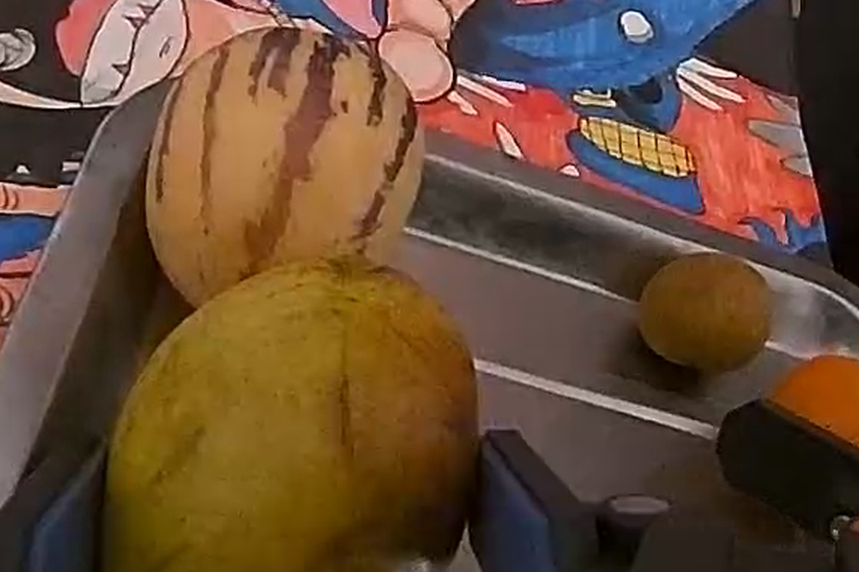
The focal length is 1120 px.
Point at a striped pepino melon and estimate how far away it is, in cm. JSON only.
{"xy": [280, 160], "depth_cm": 17.7}
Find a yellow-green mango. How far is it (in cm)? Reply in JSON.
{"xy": [280, 486], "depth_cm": 12.1}
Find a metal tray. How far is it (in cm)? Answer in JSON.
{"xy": [54, 304], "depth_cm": 18.0}
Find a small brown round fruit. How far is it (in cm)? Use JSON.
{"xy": [703, 309], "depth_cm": 22.0}
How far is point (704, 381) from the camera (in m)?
0.232
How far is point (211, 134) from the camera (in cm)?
18.1
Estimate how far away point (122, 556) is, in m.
0.125
